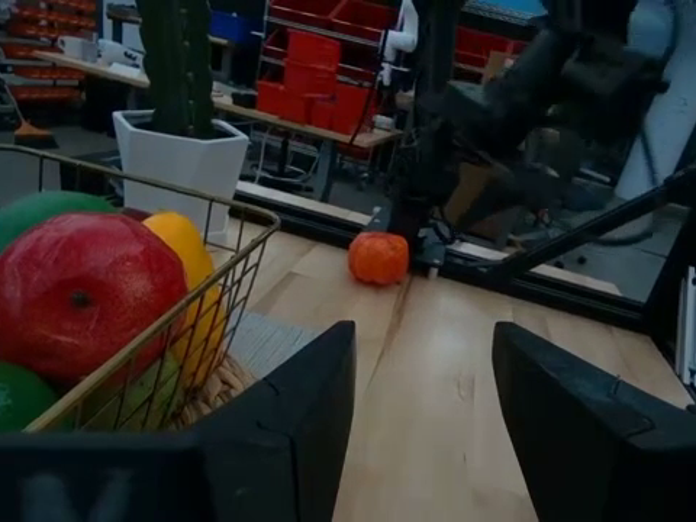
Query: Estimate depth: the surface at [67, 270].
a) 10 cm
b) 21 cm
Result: b
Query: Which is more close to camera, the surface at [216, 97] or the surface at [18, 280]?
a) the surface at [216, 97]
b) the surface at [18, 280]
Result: b
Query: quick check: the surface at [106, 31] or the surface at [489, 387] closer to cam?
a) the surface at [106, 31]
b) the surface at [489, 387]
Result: b
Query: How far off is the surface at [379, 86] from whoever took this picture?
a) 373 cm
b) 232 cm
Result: b
